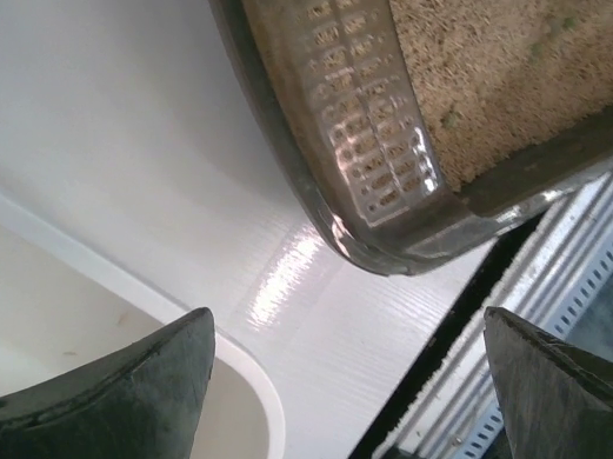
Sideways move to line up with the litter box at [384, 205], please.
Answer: Right by 1.7 cm.
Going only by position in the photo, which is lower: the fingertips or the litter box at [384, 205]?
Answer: The fingertips.
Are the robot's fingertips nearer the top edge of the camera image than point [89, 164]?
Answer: No.
